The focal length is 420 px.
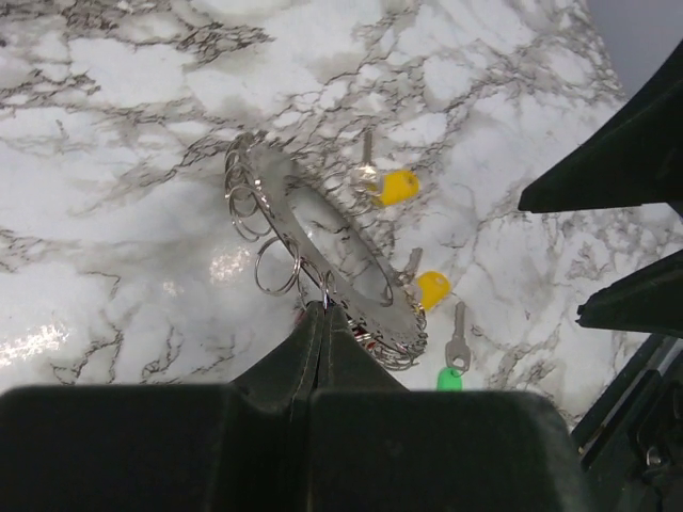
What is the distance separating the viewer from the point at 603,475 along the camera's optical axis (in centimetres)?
37.3

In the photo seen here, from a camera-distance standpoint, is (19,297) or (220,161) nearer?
(19,297)

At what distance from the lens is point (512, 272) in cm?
36.8

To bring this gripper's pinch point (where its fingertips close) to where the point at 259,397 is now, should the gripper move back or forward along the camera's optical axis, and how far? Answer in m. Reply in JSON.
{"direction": "back", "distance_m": 0.078}

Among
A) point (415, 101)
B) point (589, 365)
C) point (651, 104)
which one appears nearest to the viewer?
point (651, 104)

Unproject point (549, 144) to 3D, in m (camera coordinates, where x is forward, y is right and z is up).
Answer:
(0.452, 0.223, 0.127)

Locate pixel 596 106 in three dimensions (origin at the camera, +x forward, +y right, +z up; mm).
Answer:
(539, 328, 202)

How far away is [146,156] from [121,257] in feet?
0.190

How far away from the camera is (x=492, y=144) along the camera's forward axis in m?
0.396

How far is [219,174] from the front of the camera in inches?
9.61

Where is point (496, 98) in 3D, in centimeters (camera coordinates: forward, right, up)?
(41.9, 15.4, 16.4)

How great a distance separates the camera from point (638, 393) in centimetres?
43.4

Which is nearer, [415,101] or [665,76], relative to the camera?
[665,76]

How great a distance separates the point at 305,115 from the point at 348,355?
229 mm

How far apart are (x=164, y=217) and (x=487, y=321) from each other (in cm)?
25.1

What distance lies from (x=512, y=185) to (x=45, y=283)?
374mm

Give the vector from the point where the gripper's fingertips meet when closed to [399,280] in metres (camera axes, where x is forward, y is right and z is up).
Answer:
(0.147, 0.045, 0.005)

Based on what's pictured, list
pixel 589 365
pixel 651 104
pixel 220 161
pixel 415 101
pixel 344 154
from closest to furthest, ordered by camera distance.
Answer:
1. pixel 651 104
2. pixel 220 161
3. pixel 344 154
4. pixel 415 101
5. pixel 589 365

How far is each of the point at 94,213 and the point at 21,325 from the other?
60 mm

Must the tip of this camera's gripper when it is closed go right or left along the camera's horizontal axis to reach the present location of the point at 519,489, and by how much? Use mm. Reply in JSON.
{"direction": "right", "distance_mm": 19}

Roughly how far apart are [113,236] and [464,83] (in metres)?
0.336

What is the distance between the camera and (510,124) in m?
0.421

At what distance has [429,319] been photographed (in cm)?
30.5

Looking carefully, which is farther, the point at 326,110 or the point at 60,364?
the point at 326,110

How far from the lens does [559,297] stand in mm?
397

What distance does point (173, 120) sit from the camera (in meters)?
0.237

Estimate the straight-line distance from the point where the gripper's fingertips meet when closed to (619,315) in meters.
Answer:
0.106
